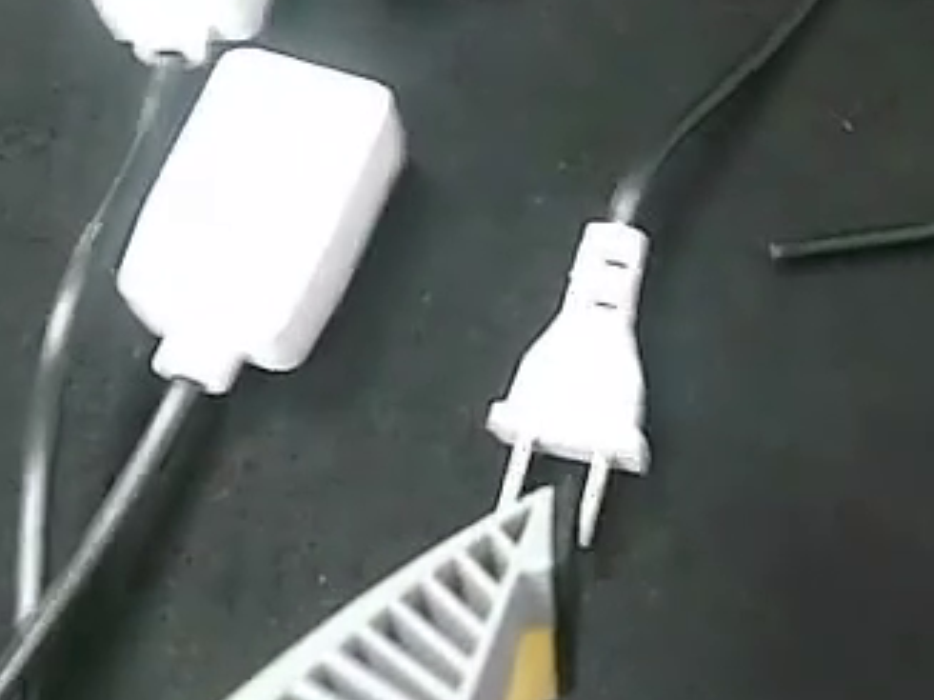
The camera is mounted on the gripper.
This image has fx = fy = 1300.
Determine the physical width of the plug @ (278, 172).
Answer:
Approximately 1.4 inches.
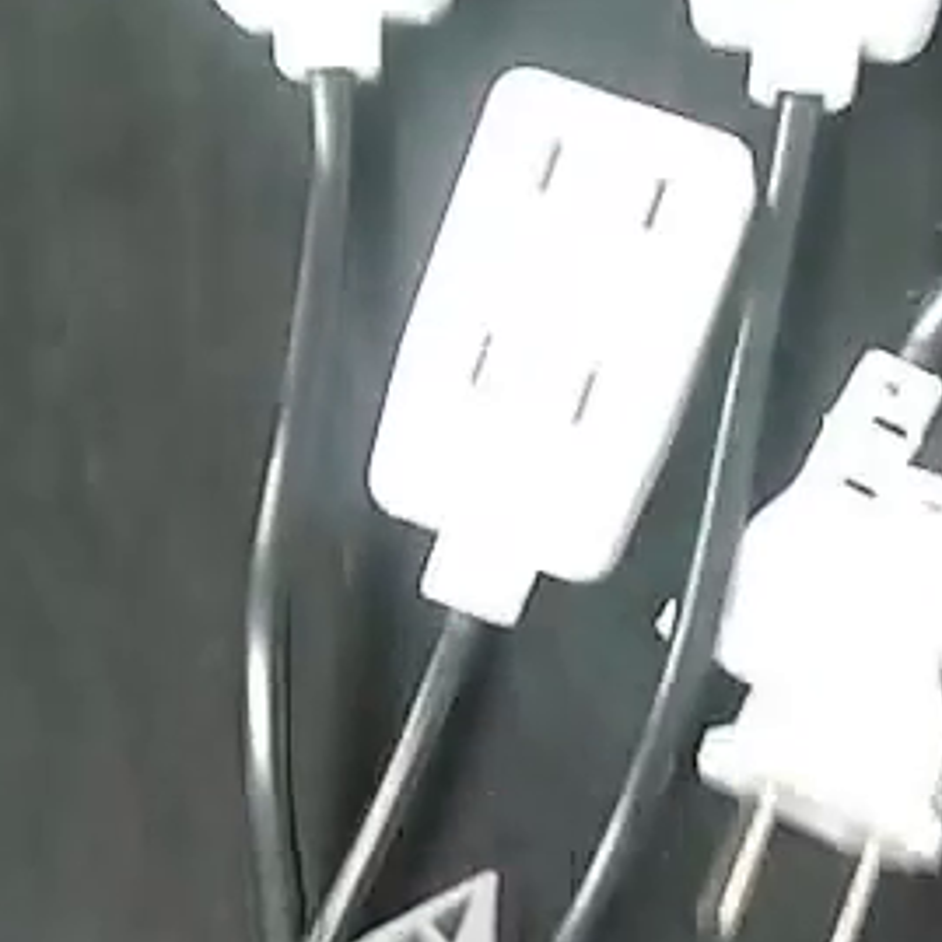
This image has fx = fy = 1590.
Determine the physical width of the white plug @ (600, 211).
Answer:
Approximately 1.2 inches.
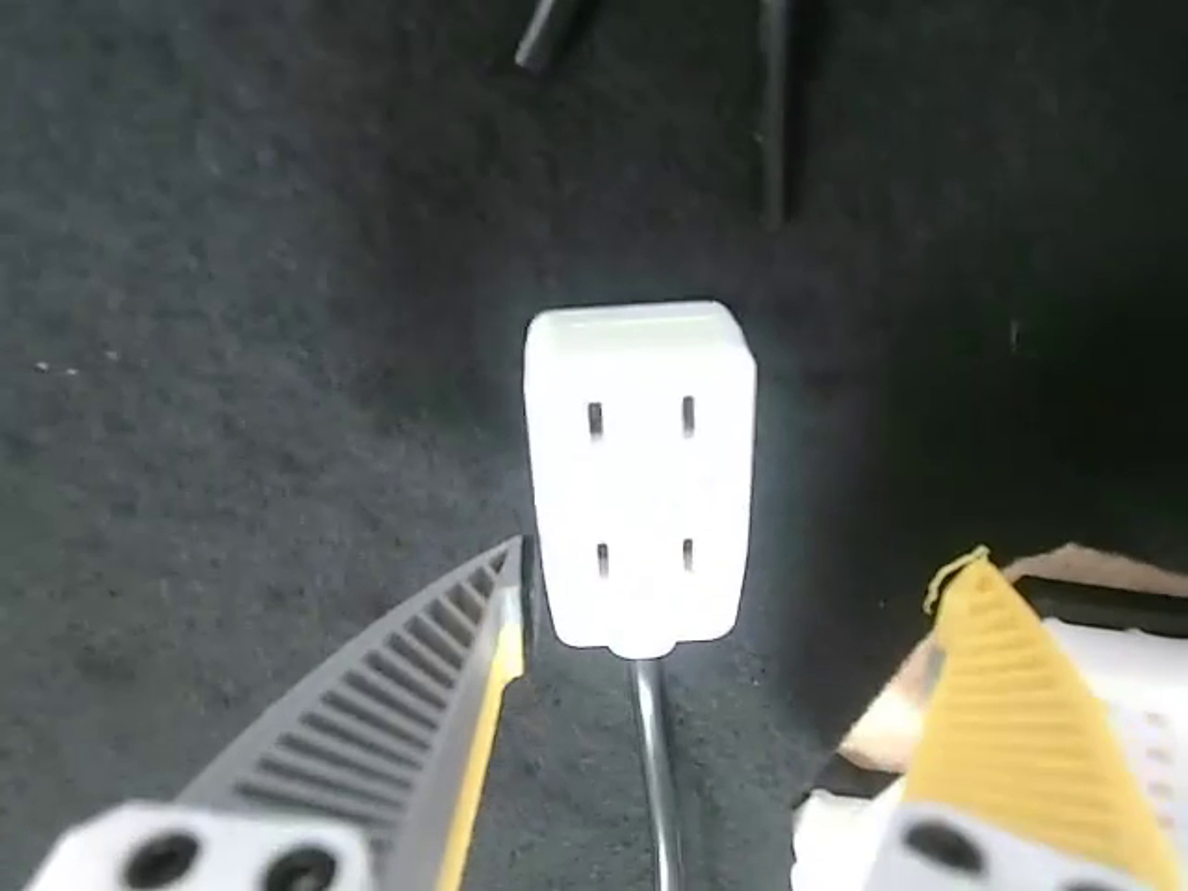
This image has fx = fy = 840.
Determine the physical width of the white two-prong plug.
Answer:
Approximately 1.2 inches.
